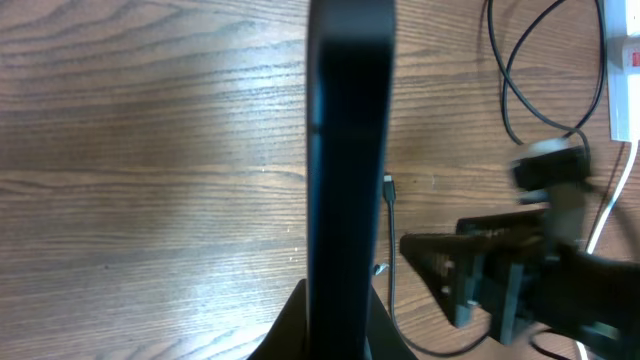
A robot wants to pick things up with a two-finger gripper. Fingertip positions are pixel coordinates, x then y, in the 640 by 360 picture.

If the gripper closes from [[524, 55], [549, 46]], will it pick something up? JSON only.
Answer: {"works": false, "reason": "misses"}

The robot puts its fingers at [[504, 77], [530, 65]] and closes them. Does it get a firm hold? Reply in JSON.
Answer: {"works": false, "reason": "slips"}

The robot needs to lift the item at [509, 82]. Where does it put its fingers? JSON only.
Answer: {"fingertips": [[495, 91], [517, 75]]}

